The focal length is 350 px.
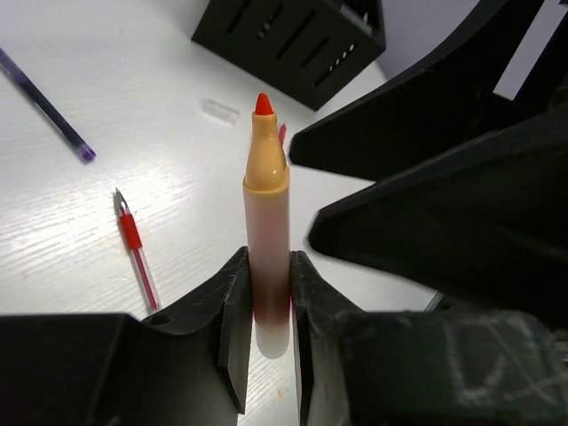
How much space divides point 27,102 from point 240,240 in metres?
0.207

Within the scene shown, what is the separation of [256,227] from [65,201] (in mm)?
219

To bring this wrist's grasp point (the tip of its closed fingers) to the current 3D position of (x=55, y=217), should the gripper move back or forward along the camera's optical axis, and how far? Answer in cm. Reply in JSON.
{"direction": "forward", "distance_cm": 10.5}

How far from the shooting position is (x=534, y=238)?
92 mm

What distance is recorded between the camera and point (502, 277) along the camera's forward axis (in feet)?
0.328

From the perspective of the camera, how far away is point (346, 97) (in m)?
0.552

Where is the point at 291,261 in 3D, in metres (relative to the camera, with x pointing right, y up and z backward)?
(0.002, -0.016, -0.128)

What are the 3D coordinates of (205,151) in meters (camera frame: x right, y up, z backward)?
(-0.083, 0.068, -0.354)

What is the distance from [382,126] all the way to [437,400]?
5.24 inches

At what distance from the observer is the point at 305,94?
45.6cm

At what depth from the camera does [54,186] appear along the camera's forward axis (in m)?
0.261

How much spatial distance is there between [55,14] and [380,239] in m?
0.371

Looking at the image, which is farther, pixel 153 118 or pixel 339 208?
pixel 153 118

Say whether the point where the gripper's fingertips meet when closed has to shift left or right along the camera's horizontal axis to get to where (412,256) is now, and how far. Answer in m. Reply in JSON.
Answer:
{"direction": "right", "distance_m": 0.042}

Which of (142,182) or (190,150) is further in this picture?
(190,150)

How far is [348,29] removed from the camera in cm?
37.1

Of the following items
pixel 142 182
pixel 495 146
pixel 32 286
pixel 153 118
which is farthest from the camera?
pixel 153 118

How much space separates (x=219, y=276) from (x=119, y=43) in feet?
1.101

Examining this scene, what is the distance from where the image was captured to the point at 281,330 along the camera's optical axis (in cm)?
4.1

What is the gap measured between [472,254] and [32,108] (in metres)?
0.322

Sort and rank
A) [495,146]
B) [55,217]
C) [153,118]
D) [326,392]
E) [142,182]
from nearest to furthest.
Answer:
[326,392] < [495,146] < [55,217] < [142,182] < [153,118]

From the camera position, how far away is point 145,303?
10.62 inches

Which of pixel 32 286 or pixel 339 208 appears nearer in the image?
pixel 339 208

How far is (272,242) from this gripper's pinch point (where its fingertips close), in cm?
3.6

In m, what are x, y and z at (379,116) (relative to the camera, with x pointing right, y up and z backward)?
(0.039, 0.043, -0.145)

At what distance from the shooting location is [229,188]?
1.165ft

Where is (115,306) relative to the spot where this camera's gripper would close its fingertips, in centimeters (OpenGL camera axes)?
(-12.1, -5.0, -10.7)
